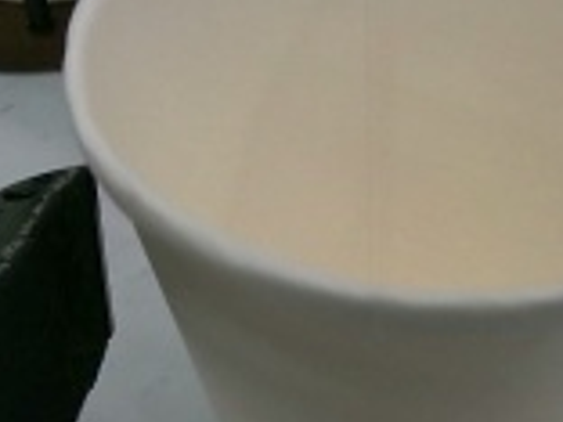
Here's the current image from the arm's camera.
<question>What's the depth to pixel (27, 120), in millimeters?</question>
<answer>Close to 224 mm.</answer>
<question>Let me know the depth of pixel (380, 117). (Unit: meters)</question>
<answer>Roughly 0.110 m from the viewpoint.</answer>
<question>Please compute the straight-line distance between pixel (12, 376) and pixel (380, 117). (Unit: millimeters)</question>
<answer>About 59 mm apart.</answer>
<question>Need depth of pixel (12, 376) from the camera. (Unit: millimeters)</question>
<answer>Roughly 79 mm from the viewpoint.</answer>
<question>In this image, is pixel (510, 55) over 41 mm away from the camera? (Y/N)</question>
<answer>Y</answer>
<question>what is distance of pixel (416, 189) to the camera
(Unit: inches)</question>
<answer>Roughly 4.6 in from the viewpoint.</answer>
